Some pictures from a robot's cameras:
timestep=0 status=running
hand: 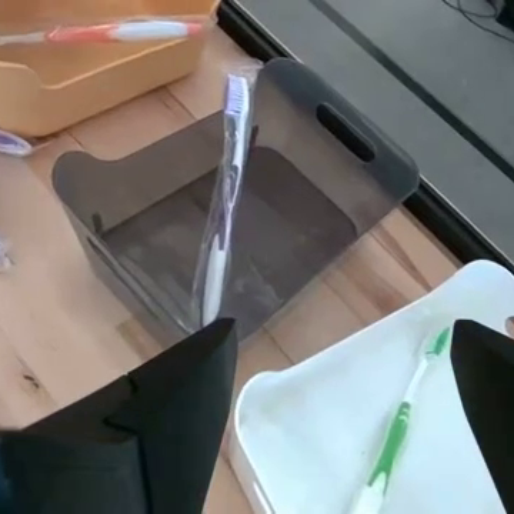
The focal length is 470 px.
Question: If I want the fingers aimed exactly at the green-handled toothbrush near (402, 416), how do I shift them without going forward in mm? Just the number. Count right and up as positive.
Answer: [54, -143]

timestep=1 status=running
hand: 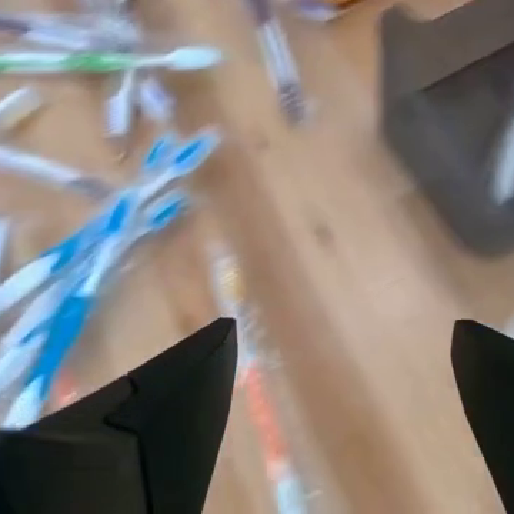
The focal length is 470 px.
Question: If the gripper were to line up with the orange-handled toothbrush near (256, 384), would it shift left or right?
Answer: left

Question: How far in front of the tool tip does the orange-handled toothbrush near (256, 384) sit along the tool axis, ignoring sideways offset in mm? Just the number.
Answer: 122

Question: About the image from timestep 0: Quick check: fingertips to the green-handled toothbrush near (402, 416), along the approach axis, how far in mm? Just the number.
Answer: 147

